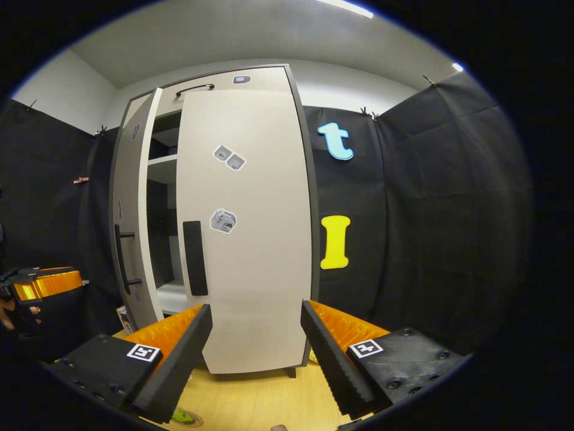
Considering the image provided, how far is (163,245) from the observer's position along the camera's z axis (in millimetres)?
595

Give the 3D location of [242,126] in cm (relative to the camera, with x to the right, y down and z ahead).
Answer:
(-9.0, -22.4, 37.4)

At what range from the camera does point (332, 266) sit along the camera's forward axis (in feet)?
3.558

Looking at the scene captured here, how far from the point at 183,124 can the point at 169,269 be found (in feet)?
1.963

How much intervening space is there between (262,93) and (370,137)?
1015 mm

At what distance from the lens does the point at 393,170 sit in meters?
1.049

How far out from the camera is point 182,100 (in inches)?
15.57

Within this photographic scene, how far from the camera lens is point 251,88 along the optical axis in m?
0.409

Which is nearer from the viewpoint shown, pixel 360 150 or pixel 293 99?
pixel 293 99

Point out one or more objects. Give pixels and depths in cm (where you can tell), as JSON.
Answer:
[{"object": "cabinet", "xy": [226, 84], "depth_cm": 40.7}, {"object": "wooden tabletop", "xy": [255, 400]}]

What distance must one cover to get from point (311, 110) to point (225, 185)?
1.095 meters

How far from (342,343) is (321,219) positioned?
102.1 centimetres

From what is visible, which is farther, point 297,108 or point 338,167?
point 338,167

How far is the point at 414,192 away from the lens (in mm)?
897

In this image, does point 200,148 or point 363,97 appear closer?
point 200,148

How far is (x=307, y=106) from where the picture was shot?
1121mm

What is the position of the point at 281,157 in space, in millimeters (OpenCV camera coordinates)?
(-7, -141, 392)

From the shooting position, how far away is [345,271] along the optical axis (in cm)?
109.0
